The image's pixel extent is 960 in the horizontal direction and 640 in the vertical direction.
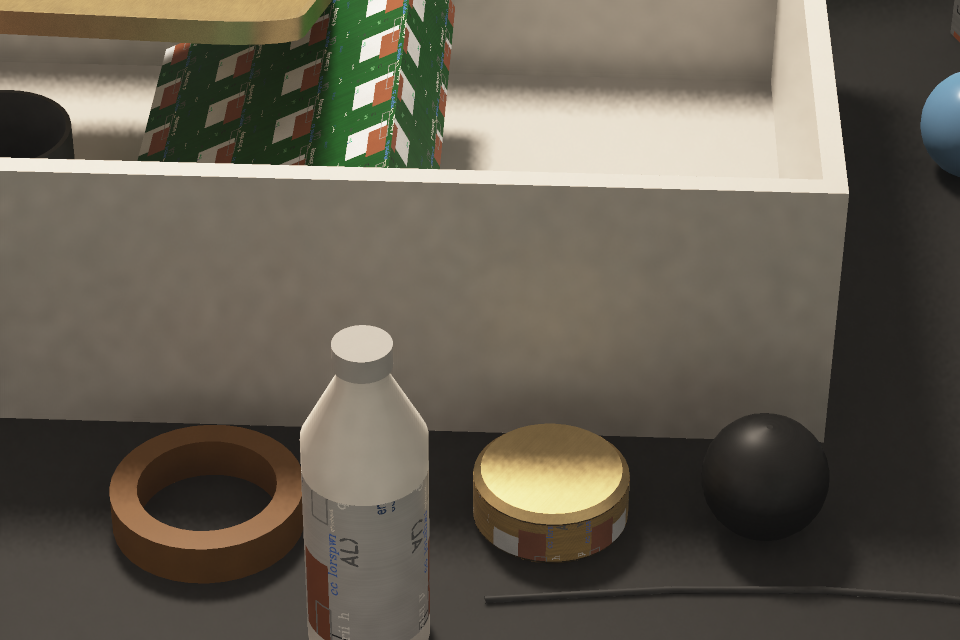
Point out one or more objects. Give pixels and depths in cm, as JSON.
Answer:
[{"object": "bottle", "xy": [365, 499], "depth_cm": 134.2}]

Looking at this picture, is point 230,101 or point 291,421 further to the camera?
point 230,101

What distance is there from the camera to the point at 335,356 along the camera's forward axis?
4.328ft

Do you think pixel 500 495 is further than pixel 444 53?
No

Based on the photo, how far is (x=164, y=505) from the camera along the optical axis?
1.516 meters

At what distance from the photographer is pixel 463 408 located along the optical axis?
1560 mm

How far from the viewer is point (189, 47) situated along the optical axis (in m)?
1.795

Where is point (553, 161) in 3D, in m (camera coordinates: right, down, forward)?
(0.048, -0.103, 1.792)

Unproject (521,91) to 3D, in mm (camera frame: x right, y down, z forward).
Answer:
(28, -155, 1862)

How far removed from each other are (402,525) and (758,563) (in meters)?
0.226

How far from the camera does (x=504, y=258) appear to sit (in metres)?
1.497

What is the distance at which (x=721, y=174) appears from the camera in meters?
1.781

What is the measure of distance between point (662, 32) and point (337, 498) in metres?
0.614

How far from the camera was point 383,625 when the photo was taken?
4.569ft

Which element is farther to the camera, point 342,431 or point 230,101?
point 230,101

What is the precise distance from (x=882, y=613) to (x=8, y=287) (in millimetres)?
509

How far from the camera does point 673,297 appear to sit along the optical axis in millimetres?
1508

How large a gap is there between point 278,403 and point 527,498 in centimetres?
17.6
